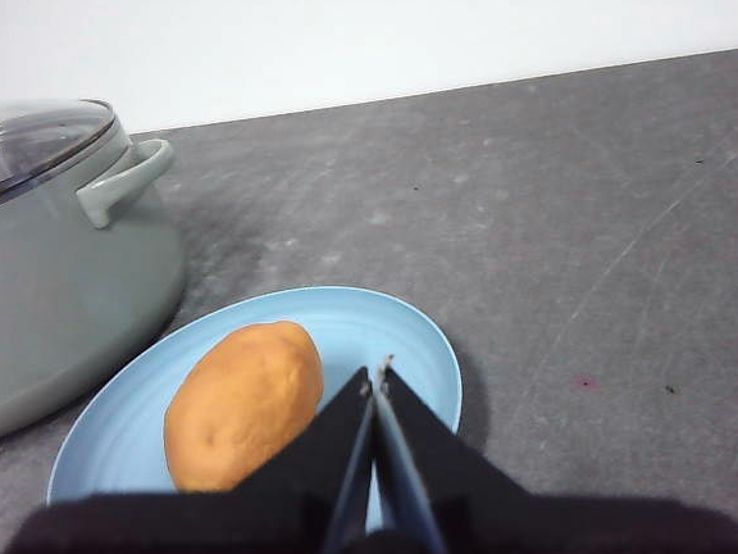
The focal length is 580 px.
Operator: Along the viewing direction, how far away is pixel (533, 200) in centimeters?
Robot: 44.8
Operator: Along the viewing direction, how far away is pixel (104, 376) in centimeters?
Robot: 35.2
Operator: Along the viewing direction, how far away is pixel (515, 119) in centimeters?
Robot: 59.9
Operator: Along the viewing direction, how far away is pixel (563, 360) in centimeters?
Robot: 30.1
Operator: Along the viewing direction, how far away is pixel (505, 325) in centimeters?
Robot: 33.5
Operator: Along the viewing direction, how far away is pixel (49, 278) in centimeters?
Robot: 31.1
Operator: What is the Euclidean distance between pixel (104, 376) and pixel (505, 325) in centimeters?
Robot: 24.1
